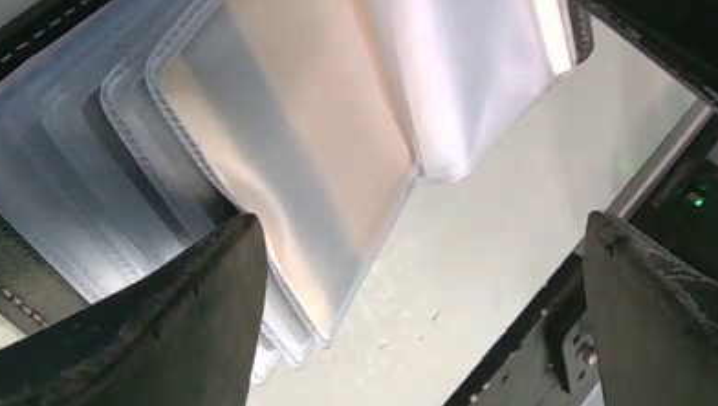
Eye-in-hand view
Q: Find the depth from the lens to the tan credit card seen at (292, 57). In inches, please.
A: That's 6.0 in.
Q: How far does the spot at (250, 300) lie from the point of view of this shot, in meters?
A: 0.138 m from the camera.
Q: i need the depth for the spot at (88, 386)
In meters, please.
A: Roughly 0.077 m.
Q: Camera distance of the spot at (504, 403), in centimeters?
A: Depth: 35.2 cm.
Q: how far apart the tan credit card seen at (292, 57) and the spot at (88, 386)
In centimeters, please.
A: Straight line: 8.8 cm.
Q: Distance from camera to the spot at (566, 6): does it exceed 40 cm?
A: No.
